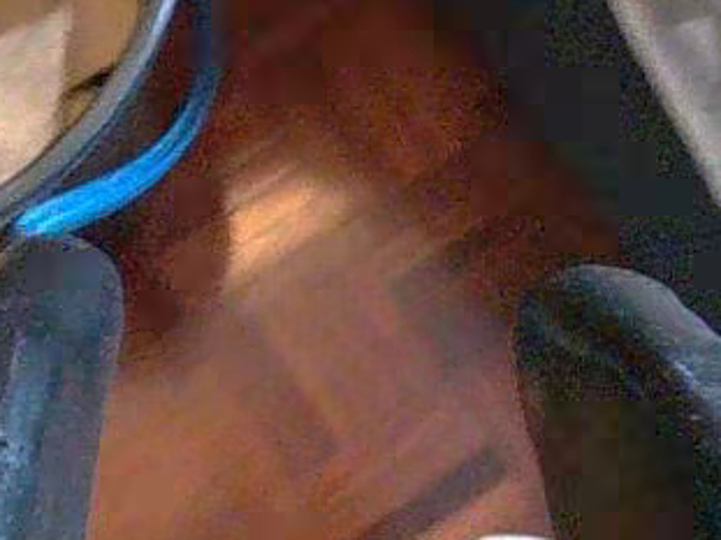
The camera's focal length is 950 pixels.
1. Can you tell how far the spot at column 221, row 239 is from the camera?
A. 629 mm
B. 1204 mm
A. 629 mm
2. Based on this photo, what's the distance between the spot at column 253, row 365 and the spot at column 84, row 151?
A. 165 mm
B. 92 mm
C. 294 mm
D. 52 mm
C. 294 mm
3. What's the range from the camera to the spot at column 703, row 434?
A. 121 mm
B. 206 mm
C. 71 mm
C. 71 mm
